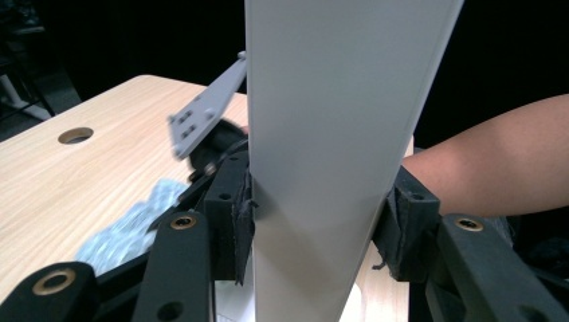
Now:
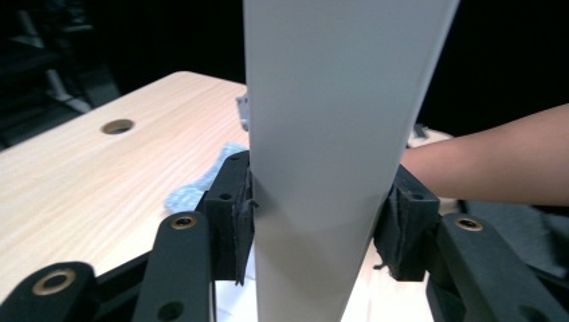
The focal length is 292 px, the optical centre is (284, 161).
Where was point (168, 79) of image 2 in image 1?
[130, 83]
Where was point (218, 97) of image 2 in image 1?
[181, 100]
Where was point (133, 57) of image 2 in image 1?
[94, 60]
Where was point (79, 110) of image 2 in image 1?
[39, 117]
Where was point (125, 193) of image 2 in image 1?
[85, 204]
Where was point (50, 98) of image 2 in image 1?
[5, 105]
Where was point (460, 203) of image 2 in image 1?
hidden
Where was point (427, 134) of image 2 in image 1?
hidden
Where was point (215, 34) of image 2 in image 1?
[179, 34]
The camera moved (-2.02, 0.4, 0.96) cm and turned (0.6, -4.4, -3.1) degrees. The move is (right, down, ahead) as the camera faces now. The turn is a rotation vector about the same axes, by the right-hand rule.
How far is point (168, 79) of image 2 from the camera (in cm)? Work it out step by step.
Match in image 1: (130, 83)
Lens distortion: small
Without the rotation = (130, 83) rotated by (-0.6, 4.4, 3.1) degrees = (162, 82)
Parallax in x = 162 − 168 = -6 px, too small to triangulate
Depth by eye ≈ 63.9 cm
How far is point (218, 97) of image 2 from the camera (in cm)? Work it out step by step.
Match in image 1: (181, 100)
Lens distortion: small
Without the rotation = (181, 100) rotated by (-0.6, 4.4, 3.1) degrees = (209, 100)
Parallax in x = 209 − 218 = -9 px, too small to triangulate
Depth by eye ≈ 57.5 cm
